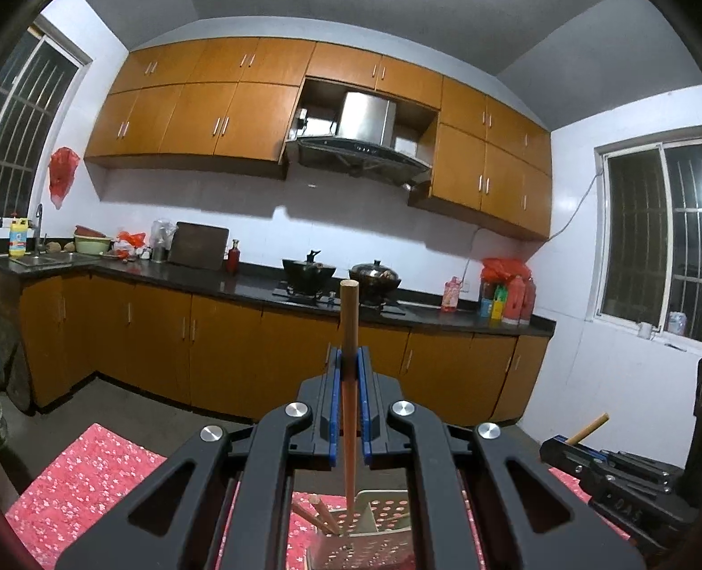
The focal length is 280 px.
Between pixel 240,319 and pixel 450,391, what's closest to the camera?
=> It's pixel 240,319.
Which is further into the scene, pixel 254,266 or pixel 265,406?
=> Pixel 254,266 is more distant.
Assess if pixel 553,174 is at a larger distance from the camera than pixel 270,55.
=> Yes.
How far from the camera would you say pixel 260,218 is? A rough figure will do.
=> 1.8 m.
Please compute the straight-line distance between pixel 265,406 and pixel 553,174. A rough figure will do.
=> I'd say 2.7 m.
